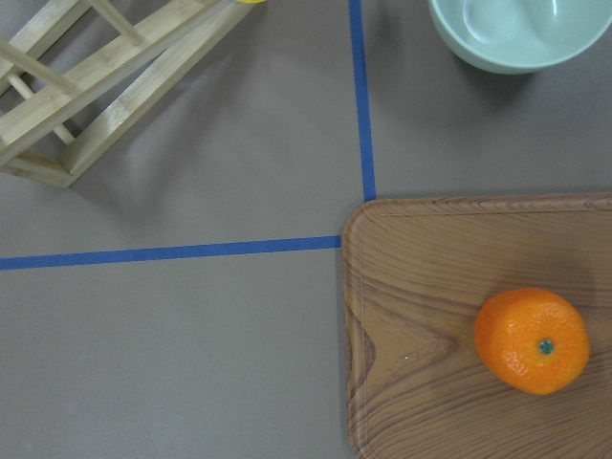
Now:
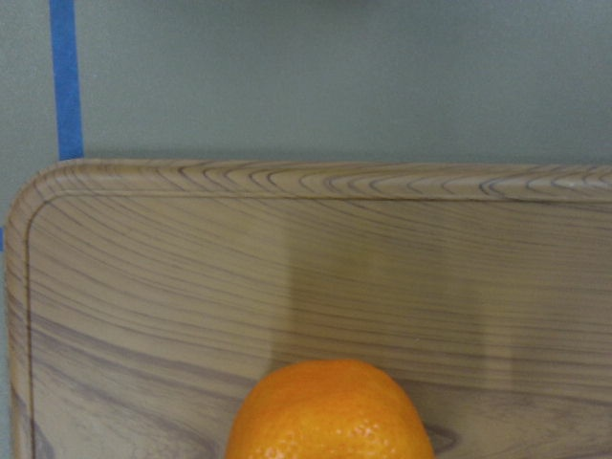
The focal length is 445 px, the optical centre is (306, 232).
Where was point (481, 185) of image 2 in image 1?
[585, 203]
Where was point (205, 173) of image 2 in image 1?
[447, 203]
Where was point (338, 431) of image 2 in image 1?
[544, 307]
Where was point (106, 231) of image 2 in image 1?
[399, 233]
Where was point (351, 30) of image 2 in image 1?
[510, 130]
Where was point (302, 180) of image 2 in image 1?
[496, 204]
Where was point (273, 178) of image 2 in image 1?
[481, 204]
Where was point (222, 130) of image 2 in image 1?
[448, 182]
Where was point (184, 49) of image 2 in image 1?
[427, 144]
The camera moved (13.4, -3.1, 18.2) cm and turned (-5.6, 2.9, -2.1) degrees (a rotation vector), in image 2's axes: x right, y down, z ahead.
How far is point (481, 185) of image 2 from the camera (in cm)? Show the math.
In image 1: (585, 203)
Lens distortion: small
Without the rotation = (585, 203) rotated by (5.6, -2.9, 2.1) degrees = (559, 170)
Parallax in x = 559 − 481 = 78 px
Pixels from centre = 559 − 306 = 253 px
Depth = (focal length × move right − pixels from centre × move ahead) ÷ parallax = (445 × 13.4 − 253 × 18.2) ÷ 78 = (5963 − 4604.6) ÷ 78 = 1358.4 ÷ 78 = 17.4 cm
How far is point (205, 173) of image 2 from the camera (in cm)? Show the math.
In image 1: (447, 203)
Lens distortion: small
Without the rotation = (447, 203) rotated by (5.6, -2.9, 2.1) degrees = (426, 164)
Parallax in x = 426 − 205 = 221 px
Pixels from centre = 426 − 306 = 120 px
Depth = (focal length × move right − pixels from centre × move ahead) ÷ parallax = (445 × 13.4 − 120 × 18.2) ÷ 221 = (5963 − 2184) ÷ 221 = 3779 ÷ 221 = 17.1 cm
